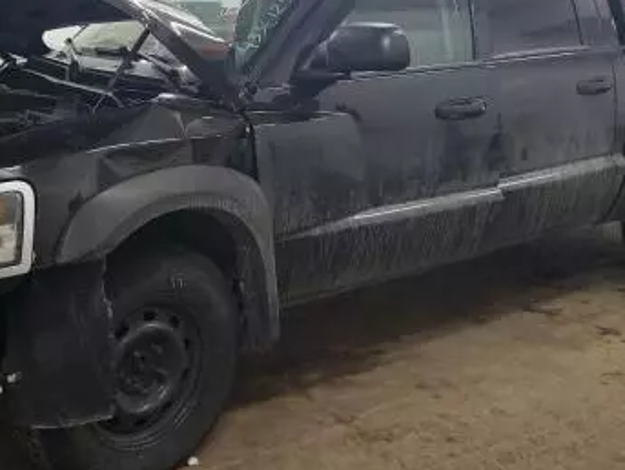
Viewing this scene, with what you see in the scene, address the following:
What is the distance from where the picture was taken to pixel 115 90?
10.4ft

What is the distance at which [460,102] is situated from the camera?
365 cm

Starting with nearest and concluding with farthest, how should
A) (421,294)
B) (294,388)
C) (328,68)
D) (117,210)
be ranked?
(117,210) → (328,68) → (294,388) → (421,294)

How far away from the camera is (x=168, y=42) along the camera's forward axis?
2.80 meters

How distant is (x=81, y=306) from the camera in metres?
2.64

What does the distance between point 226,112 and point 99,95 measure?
0.48 metres

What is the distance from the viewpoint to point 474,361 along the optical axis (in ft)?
13.1

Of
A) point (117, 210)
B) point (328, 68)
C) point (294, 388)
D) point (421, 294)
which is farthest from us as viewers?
point (421, 294)

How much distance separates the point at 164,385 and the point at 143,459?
0.24 m

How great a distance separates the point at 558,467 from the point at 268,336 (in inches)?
42.2

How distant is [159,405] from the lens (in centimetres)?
298

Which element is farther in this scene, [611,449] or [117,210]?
[611,449]

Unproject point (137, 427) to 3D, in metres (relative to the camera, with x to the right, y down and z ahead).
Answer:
(-0.56, 0.61, 2.96)

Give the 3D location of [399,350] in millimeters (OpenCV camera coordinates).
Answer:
(388, 511, 4095)

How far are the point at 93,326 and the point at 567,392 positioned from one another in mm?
1987

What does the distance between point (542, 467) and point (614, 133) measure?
6.25 feet

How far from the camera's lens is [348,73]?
3188mm

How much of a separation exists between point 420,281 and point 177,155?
7.98ft

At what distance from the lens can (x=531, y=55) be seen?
155 inches

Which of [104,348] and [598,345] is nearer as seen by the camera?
[104,348]

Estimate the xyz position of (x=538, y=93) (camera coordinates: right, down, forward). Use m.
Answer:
(0.98, -0.62, 3.95)

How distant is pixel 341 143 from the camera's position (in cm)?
332

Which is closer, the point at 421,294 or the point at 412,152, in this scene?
the point at 412,152
